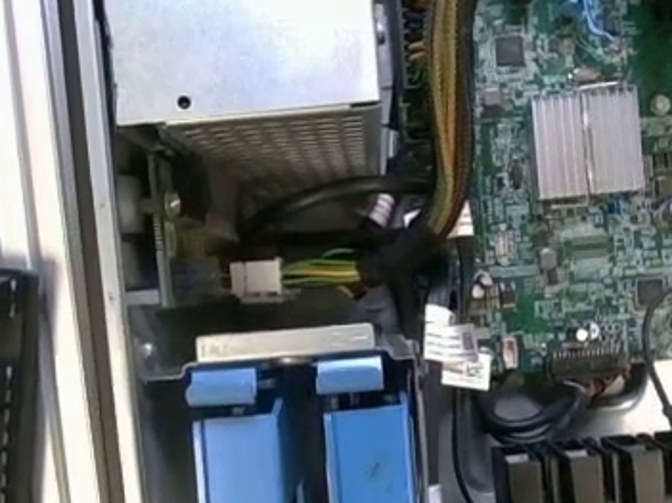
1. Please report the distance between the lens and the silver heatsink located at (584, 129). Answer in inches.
12.3 inches
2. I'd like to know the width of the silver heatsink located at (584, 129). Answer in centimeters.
4.4 centimeters
